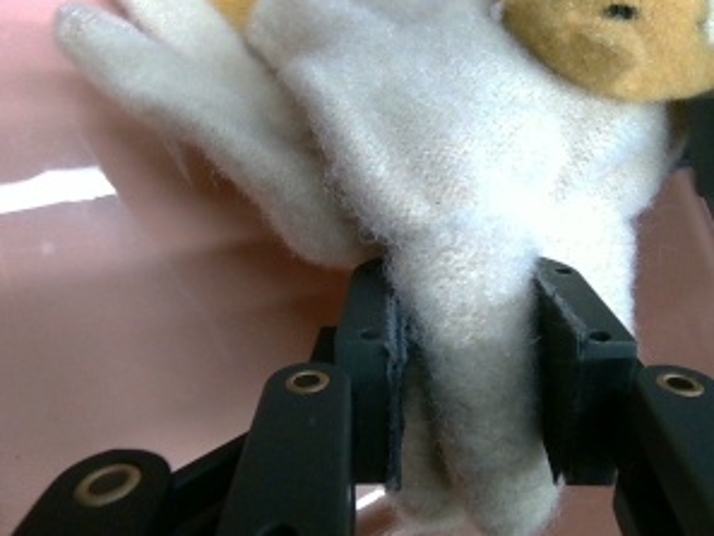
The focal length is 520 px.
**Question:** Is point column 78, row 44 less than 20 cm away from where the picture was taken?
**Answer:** Yes

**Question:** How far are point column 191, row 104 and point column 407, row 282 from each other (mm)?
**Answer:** 65 mm

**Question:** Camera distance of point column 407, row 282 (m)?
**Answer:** 0.090 m

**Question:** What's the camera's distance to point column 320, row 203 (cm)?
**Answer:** 10.5 cm

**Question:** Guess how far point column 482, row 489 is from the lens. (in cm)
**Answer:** 8.7 cm

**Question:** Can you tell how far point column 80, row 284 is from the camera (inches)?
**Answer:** 5.9 in

